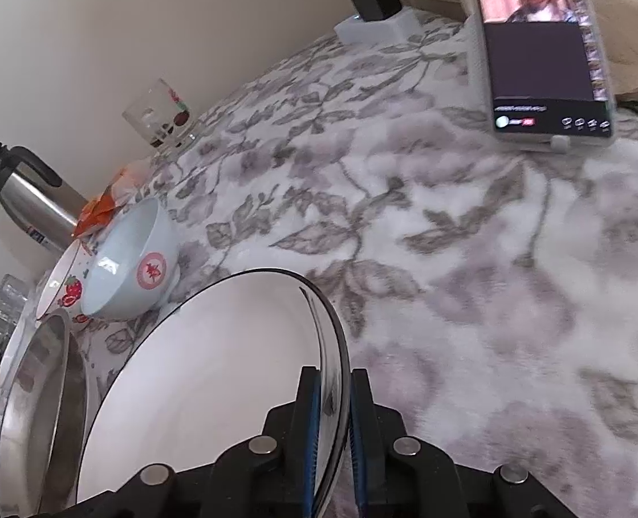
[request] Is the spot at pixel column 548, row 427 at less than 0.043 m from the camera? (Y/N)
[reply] N.
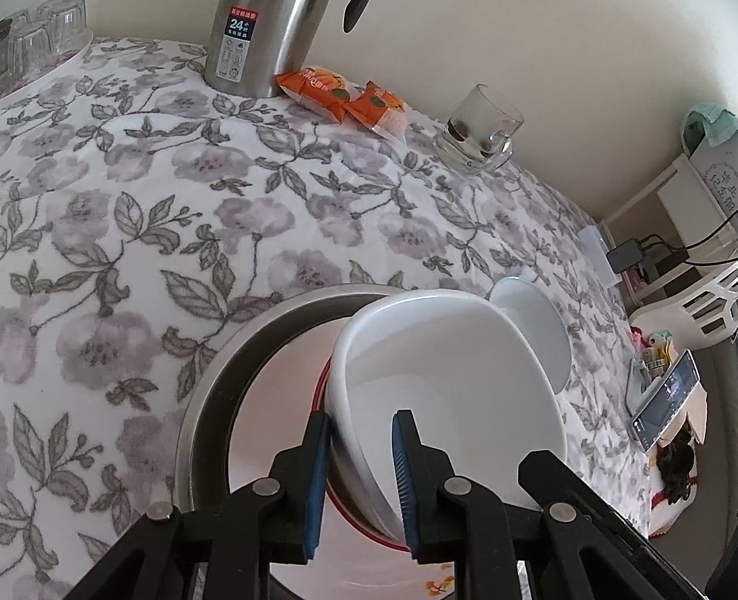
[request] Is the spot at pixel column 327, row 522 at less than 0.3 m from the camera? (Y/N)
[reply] Y.
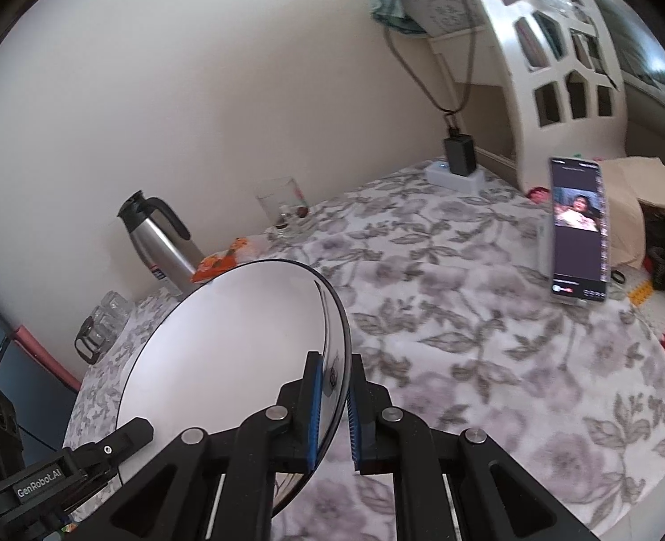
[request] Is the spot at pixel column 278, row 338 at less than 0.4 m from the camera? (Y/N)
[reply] Y.
